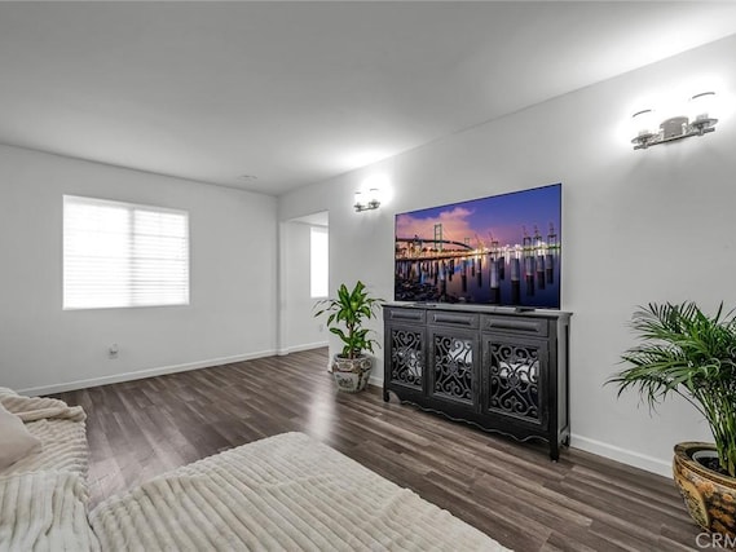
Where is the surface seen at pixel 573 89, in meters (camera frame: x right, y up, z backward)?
(1.52, 1.38, -2.52)

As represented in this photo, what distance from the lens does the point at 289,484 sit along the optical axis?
1.32 m

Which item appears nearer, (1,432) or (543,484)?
(1,432)

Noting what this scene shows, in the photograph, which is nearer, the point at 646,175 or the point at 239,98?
the point at 646,175

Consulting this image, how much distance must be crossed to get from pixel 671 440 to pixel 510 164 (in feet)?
7.31

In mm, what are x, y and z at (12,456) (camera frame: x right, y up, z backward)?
(-1390, -709, -1353)

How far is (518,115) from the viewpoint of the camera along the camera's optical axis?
284 cm

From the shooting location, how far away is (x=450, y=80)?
2.43 meters

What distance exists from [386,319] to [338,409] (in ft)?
3.24

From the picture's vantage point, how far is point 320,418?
10.2 feet

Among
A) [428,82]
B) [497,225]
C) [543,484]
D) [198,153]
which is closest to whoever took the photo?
[543,484]

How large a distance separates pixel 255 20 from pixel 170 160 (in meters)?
2.80

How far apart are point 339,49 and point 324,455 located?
236cm

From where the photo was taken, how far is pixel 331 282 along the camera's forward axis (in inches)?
186

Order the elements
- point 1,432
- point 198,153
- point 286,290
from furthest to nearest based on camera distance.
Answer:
point 286,290
point 198,153
point 1,432

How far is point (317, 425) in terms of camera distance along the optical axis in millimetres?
2943

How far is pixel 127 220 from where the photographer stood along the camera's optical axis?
4414 mm

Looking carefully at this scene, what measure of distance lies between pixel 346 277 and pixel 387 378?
5.01 ft

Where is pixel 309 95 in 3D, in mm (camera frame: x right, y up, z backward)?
(-447, 1394, -2644)

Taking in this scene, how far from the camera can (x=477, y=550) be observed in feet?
3.71

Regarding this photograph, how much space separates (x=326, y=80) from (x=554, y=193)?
1887 millimetres

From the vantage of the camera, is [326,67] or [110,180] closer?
[326,67]

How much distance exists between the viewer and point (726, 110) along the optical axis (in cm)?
197
